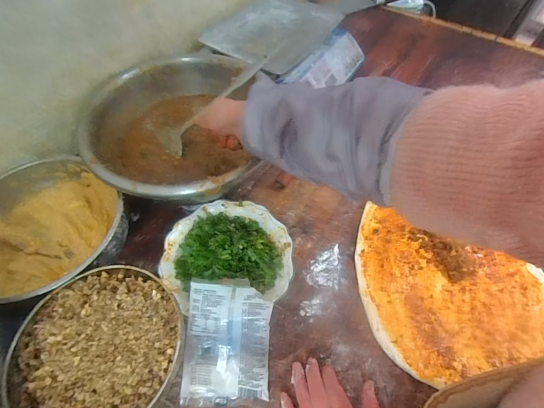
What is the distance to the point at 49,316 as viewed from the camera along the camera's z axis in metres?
0.340

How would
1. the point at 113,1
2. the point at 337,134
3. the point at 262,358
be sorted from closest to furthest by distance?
the point at 337,134
the point at 262,358
the point at 113,1

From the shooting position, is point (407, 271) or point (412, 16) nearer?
point (407, 271)

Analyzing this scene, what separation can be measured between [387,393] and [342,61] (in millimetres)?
664

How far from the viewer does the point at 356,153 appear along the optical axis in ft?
0.848

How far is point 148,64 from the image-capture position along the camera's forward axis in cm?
55.4

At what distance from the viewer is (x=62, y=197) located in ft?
1.525

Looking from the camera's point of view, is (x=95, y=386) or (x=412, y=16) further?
(x=412, y=16)

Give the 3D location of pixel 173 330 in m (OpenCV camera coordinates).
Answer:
(-0.118, 0.152, 0.348)

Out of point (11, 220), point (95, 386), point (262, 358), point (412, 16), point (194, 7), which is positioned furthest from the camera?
point (412, 16)

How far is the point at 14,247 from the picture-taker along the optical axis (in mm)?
414

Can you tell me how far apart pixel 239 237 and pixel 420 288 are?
291mm

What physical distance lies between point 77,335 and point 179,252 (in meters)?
0.168

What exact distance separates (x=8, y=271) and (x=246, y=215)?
33.8 centimetres

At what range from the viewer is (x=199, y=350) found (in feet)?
1.213

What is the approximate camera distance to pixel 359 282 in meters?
0.455

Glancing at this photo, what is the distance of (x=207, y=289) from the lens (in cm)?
37.9

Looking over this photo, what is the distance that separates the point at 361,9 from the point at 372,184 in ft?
2.964

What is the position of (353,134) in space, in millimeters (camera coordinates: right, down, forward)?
(72, -62, 257)

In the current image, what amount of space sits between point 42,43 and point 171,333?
43.0 cm

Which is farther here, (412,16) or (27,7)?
(412,16)

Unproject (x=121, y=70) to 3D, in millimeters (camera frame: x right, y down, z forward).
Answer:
(-274, -244, 530)

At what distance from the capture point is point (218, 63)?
1.874 feet
